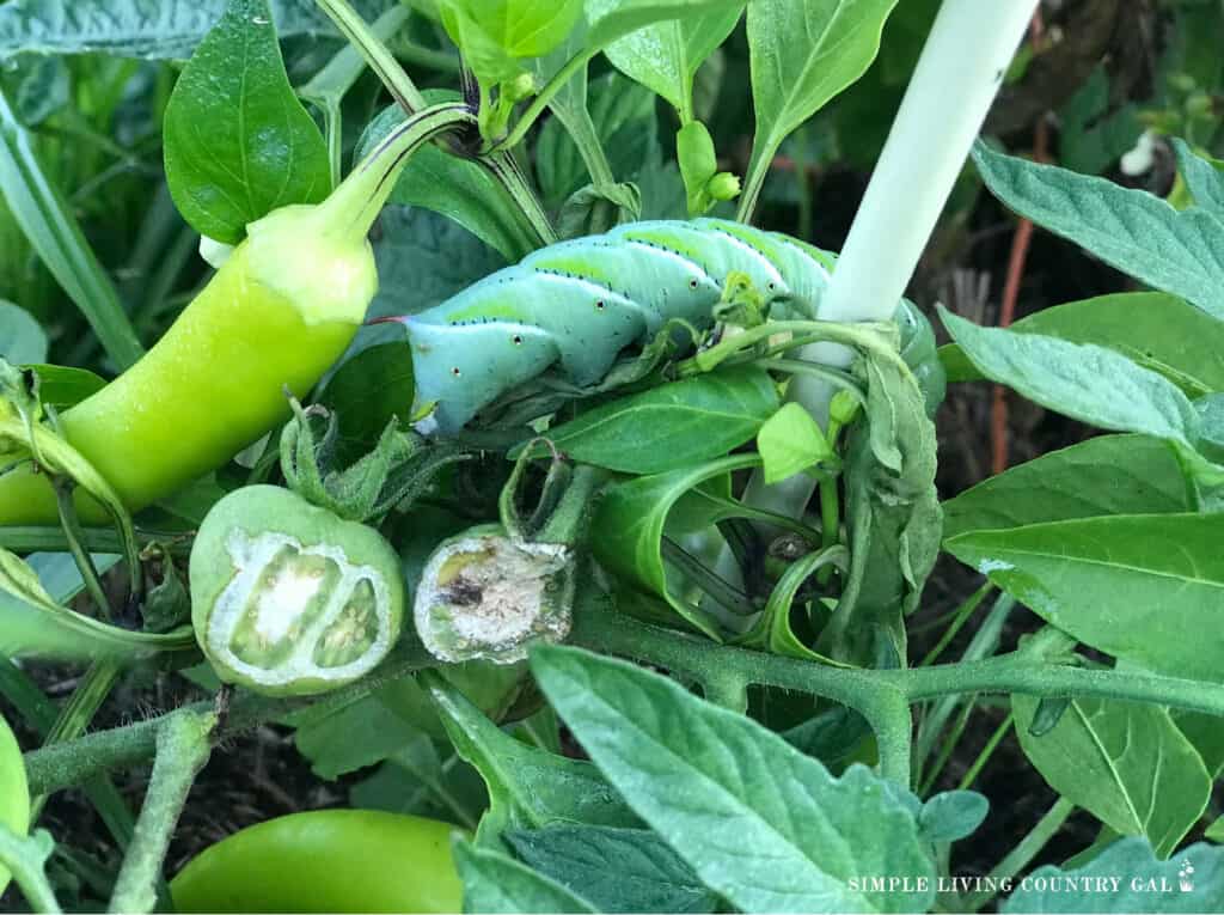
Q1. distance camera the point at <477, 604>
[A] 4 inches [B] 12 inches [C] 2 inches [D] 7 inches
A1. B

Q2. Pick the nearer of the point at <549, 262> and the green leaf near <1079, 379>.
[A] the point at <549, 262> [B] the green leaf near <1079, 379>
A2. B

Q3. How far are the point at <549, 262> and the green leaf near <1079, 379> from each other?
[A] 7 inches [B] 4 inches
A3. B

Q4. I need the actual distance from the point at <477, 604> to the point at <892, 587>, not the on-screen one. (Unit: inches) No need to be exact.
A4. 3 inches.

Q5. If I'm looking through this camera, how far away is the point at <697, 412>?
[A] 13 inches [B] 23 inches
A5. A

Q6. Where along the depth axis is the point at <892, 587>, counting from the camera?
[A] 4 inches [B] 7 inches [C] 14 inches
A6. C

